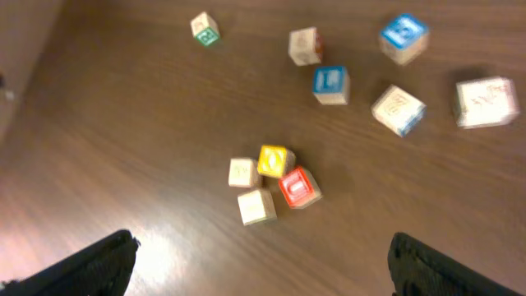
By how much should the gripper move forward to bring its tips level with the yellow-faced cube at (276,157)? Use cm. about 19.4 cm
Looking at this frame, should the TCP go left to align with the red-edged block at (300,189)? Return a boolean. false
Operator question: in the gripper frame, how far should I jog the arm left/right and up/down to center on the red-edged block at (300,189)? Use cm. 4.0 cm to the right / 8.3 cm down
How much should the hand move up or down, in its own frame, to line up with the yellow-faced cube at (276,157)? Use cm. 6.3 cm down
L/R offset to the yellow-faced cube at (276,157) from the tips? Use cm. 1.6 cm to the right
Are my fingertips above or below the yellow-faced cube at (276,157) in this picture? below
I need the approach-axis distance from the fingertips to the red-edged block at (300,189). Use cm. about 16.1 cm
